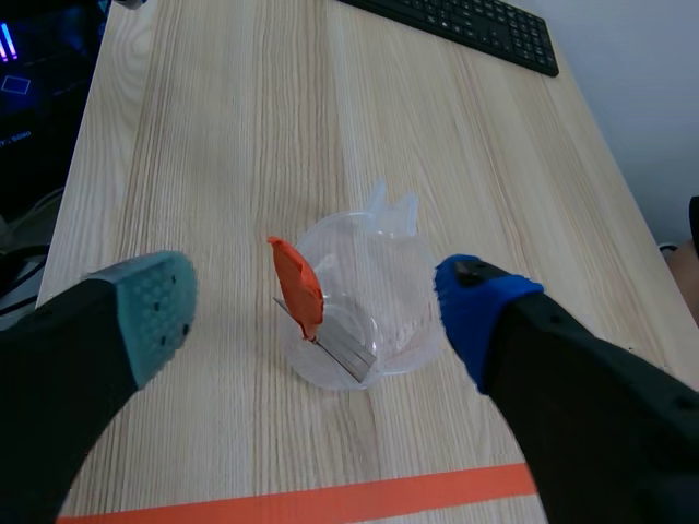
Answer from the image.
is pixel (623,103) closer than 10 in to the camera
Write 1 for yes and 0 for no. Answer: 0
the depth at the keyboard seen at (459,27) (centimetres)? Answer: approx. 55.4 cm
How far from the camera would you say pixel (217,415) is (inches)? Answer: approx. 9.8 in
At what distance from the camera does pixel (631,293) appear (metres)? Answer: approx. 0.444 m
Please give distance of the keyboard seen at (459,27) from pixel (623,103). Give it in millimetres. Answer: approx. 347 mm
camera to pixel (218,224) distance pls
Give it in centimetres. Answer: approx. 30.6 cm
